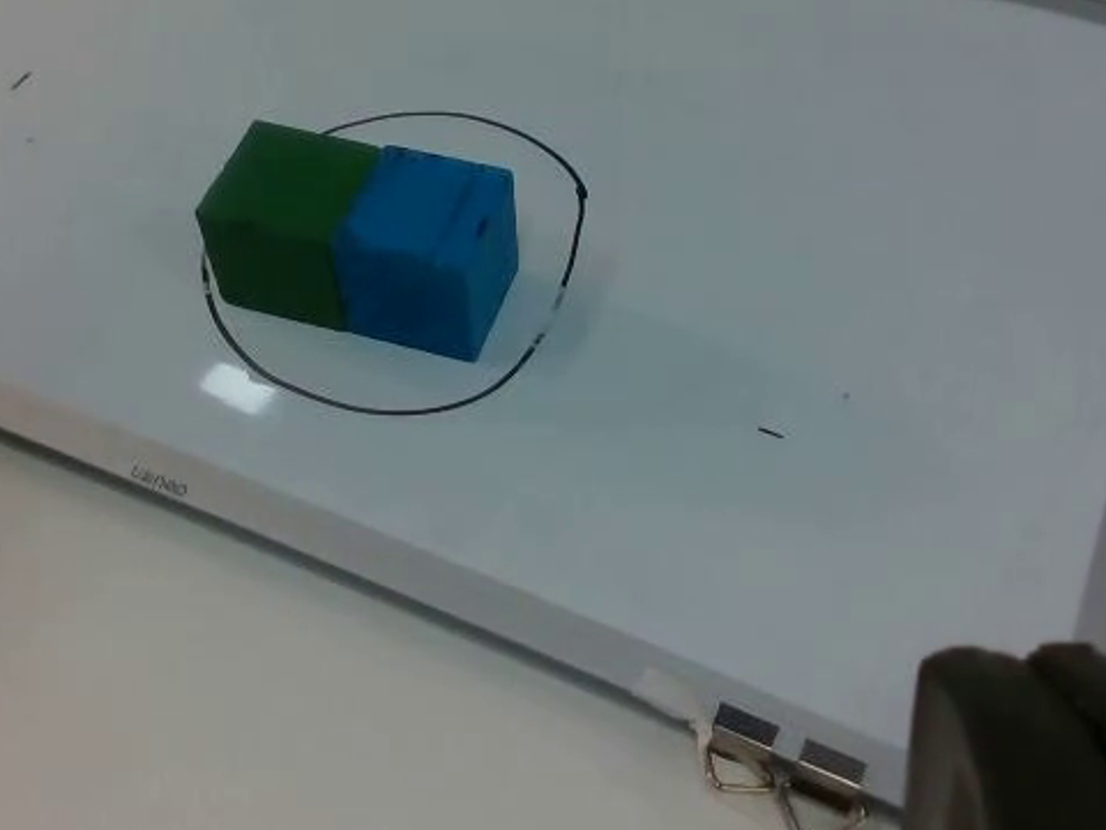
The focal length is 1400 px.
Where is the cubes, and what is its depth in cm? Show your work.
Pixel: (355, 250)
Opposite edges: (403, 344), (449, 161)
Size in the image = √((449 - 403)² + (344 - 161)²) = 189 px
True size ≈ 6.5 cm
Depth = focal length × true size / size in the image = 1400 × 6.5 / 189 = 48.1 cm
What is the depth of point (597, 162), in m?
0.556
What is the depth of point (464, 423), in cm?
47.4
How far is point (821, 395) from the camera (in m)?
0.476
